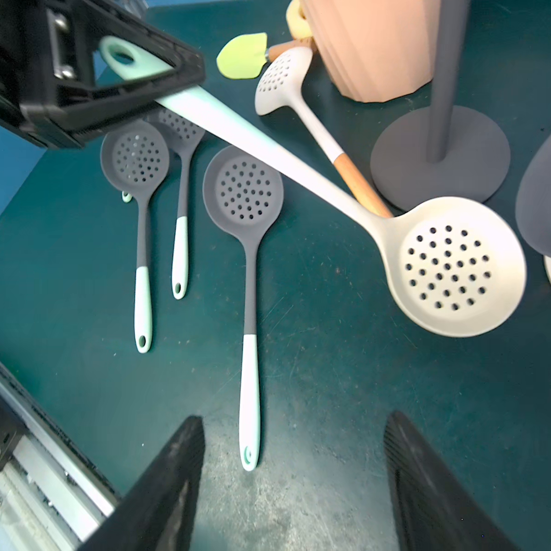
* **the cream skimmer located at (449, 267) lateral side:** right
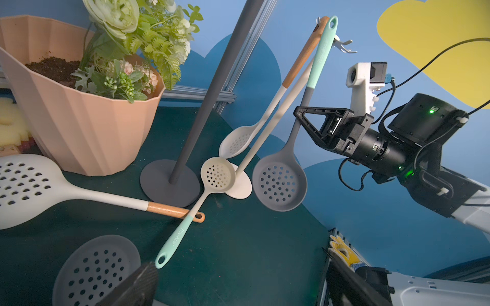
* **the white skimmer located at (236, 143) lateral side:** left
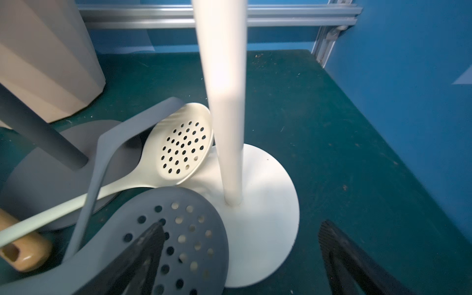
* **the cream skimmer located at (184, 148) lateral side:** left
